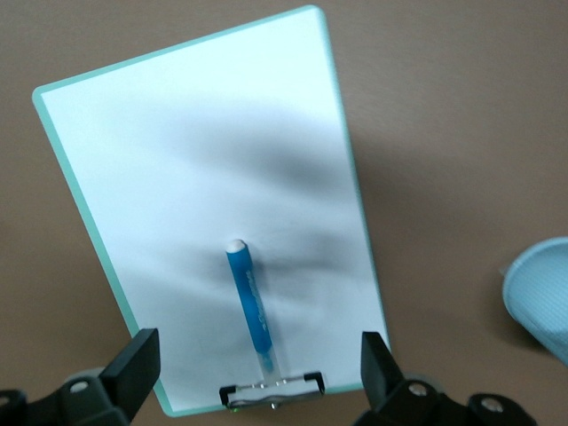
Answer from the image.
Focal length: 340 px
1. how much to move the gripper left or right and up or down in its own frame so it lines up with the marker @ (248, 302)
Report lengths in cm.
1.8 left, 2.4 down
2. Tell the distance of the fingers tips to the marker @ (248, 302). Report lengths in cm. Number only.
11.4
